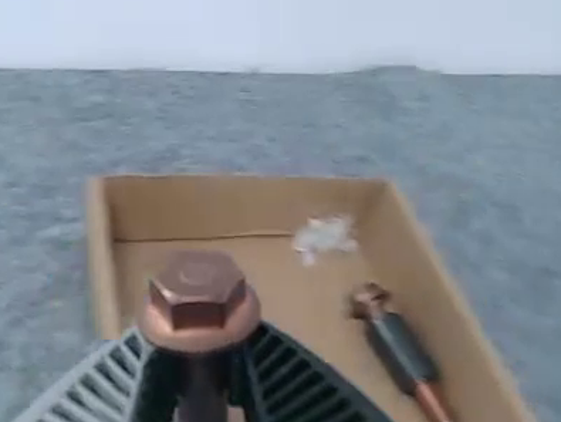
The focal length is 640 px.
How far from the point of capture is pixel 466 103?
496mm

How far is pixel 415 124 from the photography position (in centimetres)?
45.5

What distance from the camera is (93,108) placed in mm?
388

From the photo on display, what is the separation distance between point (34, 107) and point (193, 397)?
0.31 metres

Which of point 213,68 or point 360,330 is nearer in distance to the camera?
point 360,330

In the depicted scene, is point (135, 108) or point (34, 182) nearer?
point (34, 182)

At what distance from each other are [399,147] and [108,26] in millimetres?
202

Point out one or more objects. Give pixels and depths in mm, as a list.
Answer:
- copper hex-head bolt (202, 299): 105 mm

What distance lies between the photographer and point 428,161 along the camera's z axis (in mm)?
427

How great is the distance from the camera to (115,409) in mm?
95

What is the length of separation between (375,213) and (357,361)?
8.2cm

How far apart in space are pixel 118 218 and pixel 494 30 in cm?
35.2

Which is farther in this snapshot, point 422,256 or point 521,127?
point 521,127

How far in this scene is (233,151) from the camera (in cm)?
38.9

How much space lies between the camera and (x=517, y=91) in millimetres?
527

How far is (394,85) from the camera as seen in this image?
1.582 feet

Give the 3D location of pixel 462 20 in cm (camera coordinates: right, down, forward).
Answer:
(13.5, -14.1, 49.6)

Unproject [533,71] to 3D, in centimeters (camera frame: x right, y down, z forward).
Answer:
(21.1, -11.6, 55.6)
